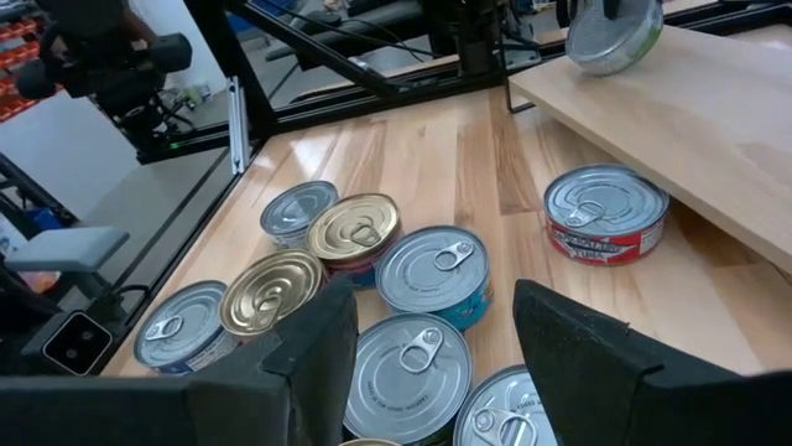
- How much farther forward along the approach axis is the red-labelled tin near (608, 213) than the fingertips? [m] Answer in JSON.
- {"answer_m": 0.183}
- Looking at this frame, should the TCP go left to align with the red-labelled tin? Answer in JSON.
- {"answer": false}
